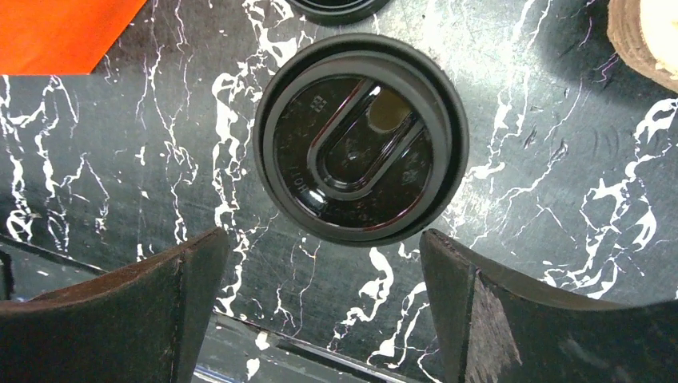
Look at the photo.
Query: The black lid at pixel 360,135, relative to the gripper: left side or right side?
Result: Right
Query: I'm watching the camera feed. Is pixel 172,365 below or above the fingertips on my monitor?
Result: Below
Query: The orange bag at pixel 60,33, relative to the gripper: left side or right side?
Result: Left
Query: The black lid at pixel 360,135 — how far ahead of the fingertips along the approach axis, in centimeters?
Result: ~1.8 centimeters
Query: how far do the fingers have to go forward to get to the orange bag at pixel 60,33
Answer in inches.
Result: ~5.3 inches
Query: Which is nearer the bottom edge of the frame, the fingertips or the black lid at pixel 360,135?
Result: The fingertips
